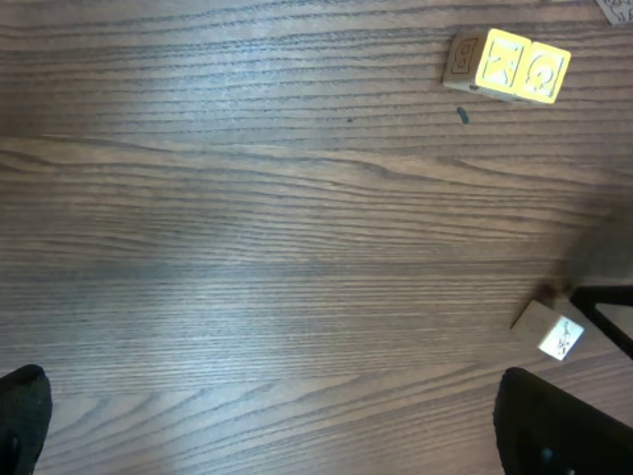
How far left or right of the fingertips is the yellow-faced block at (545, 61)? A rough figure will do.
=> Right 16 cm.
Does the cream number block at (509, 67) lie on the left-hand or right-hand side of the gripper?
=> Right.
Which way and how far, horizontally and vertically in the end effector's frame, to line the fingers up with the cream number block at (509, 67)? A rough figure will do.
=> Right 14 cm, then up 5 cm.
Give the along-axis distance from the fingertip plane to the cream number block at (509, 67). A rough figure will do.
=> Approx. 19 cm.
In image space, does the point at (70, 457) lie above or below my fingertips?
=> Below.
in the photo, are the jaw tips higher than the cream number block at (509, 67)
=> No.
